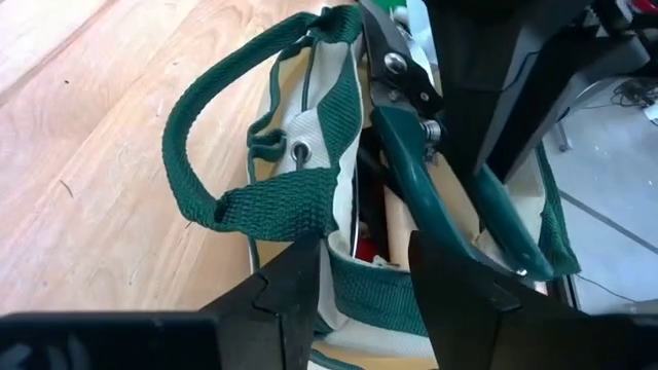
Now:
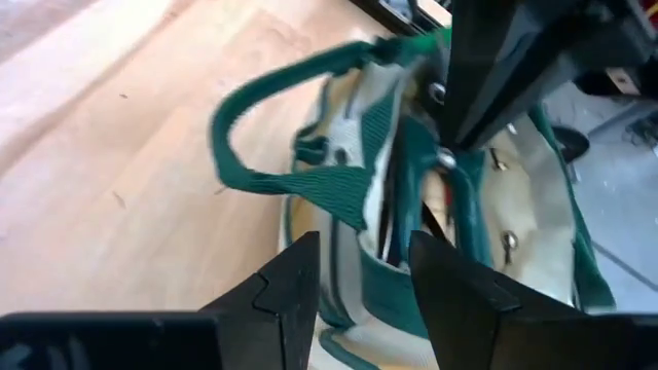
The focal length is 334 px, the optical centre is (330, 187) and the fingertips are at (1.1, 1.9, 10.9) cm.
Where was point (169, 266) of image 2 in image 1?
[126, 255]
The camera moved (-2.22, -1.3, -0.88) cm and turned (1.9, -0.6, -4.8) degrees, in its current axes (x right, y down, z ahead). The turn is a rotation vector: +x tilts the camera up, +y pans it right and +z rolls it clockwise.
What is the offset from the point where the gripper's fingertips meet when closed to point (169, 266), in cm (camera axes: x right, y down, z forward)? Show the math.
In image 1: (126, 255)
Lens distortion: small
With the camera's turn undone = (126, 255) rotated by (-1.9, 0.6, 4.8) degrees = (124, 249)
Shift in x = 124 - 169 = -45 px
Pixels from centre = 124 - 330 = -206 px
Depth = (focal length × move right - pixels from centre × move ahead) / shift = (334 × (-2.22) - (-206) × (-0.88)) / (-45) = (-741.48 - 181.28) / (-45) = -922.76 / (-45) = 20.5 cm
Right of the camera = (x - centre x) × depth / focal length = (169 - 330) × 20.5 / 334 = -9.9 cm
Down from the camera = (y - centre y) × depth / focal length = (266 - 187) × 20.5 / 334 = 4.8 cm
From the fingertips = (right, down, depth) - fingertips = (-9.9, 4.8, 20.5) - (1.1, 1.9, 10.9) = (-11.0, 2.9, 9.6) cm
Is that point where the fingertips would close? no
